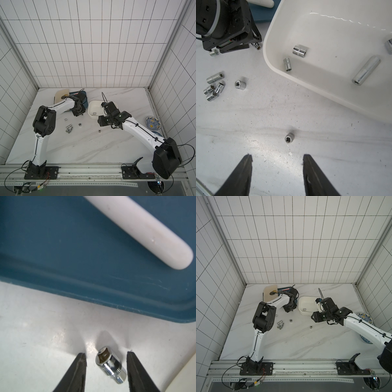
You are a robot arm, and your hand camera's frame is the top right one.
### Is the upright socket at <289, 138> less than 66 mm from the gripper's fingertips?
no

